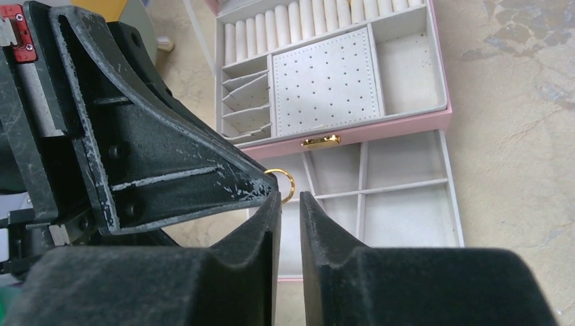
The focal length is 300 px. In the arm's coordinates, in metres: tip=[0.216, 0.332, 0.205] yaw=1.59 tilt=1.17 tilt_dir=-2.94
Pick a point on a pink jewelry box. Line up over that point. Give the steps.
Pink jewelry box: at (344, 89)
Going straight down, the gripper lands at: (356, 218)
Offset right in the picture ≈ 0.005 m, after correcting for the viewing angle (in raw pixels, the point is left of the landing spot)
Offset up in the picture ≈ 0.116 m
Picture right, in the arm's axes = (cos(yaw), sin(yaw)) = (cos(1.59), sin(1.59)) = (-0.019, 1.000)
Picture up, in the arm's axes = (-sin(yaw), cos(yaw)) = (-1.000, -0.019)
Move = offset right * picture right + offset up * picture up = 0.005 * (-0.019, 1.000) + 0.116 * (-1.000, -0.019) = (-0.116, 0.003) m
Goal = tip + move = (0.216, 0.332) + (-0.116, 0.003) = (0.100, 0.335) m
Length of the move = sqrt((-0.116)^2 + 0.003^2) = 0.116 m
Lined up already (within 0.02 m)? 0.116 >= 0.02, so no
